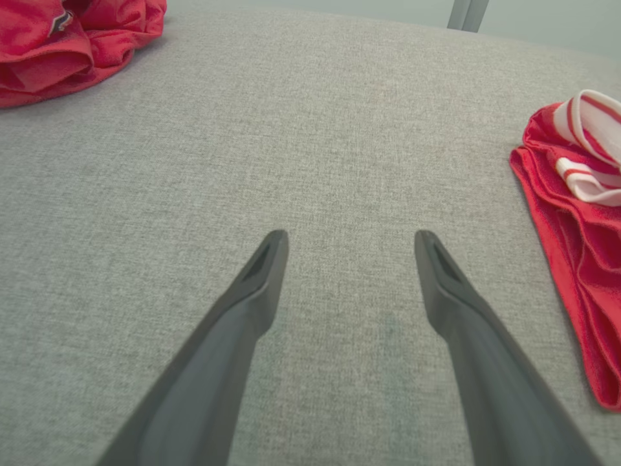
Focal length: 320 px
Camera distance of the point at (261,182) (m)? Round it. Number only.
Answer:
0.17
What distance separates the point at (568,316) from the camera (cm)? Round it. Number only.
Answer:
13
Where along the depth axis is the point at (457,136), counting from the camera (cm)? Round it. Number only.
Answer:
19
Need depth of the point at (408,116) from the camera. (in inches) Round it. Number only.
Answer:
8
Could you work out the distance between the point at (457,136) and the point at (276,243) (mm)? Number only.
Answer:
156
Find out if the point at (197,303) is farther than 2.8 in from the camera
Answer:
Yes.
